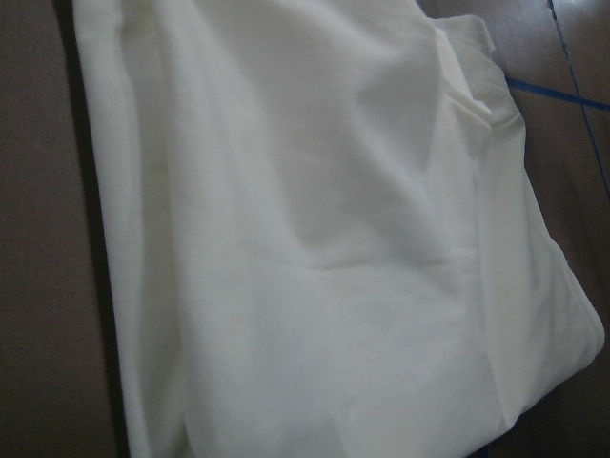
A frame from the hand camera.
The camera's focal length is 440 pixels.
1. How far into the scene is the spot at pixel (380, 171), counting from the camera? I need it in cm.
roughly 19.2 cm
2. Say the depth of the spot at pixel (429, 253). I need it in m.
roughly 0.220 m
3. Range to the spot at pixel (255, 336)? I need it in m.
roughly 0.155 m
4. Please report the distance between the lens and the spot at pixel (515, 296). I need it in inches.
roughly 11.1 in
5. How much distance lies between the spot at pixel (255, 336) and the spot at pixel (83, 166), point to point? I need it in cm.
roughly 8.3 cm
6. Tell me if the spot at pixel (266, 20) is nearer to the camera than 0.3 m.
yes
